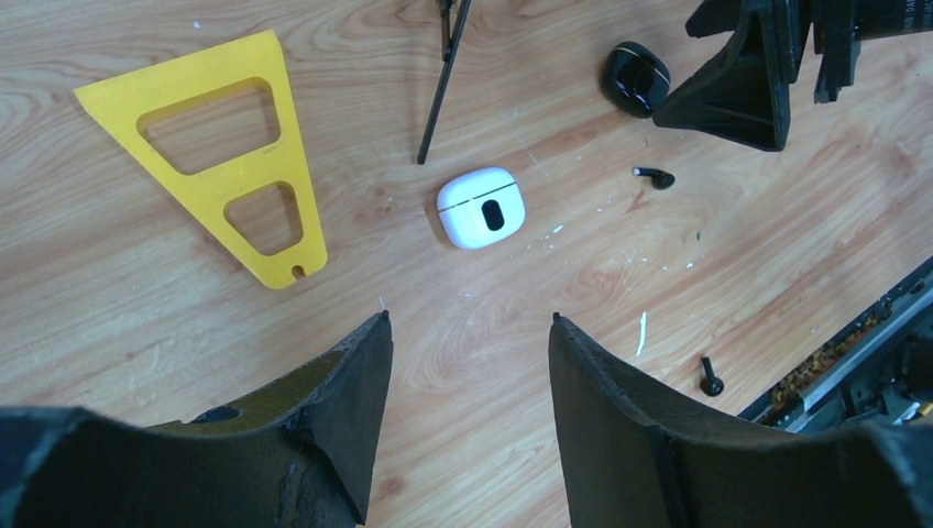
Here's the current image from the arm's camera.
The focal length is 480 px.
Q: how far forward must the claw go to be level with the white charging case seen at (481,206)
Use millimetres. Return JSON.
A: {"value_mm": 127}
